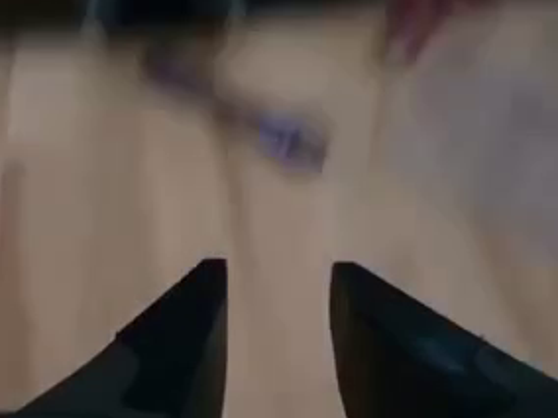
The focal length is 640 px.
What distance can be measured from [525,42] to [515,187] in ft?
0.48

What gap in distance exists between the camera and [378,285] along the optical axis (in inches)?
3.79

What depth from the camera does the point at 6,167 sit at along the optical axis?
0.39m

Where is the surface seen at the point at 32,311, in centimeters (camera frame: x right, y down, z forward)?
(-13.1, 5.4, 32.9)

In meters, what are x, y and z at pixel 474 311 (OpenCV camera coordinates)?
(0.103, 0.054, 0.347)

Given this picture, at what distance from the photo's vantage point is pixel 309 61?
0.46 m

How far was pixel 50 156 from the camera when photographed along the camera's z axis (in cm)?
39.4

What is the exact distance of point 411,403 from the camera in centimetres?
7.5

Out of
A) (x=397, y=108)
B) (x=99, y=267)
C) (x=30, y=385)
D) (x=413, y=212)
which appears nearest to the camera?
(x=30, y=385)

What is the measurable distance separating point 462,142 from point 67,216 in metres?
0.25

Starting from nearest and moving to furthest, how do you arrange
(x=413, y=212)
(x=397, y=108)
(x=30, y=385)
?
(x=30, y=385)
(x=413, y=212)
(x=397, y=108)

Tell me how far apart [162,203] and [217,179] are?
1.47 inches

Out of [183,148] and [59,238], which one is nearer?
[59,238]

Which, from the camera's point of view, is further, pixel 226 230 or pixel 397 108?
pixel 397 108

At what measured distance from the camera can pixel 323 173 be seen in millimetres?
398

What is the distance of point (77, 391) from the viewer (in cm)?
6.3

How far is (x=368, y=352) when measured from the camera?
0.09m

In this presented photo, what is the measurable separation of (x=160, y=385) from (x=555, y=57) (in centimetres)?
48.3

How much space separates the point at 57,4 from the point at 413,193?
0.981 ft

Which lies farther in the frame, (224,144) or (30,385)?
(224,144)

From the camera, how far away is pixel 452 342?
7.7 centimetres

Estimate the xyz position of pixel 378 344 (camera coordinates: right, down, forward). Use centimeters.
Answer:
(1.3, 1.7, 8.4)

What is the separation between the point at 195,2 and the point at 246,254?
0.22 m
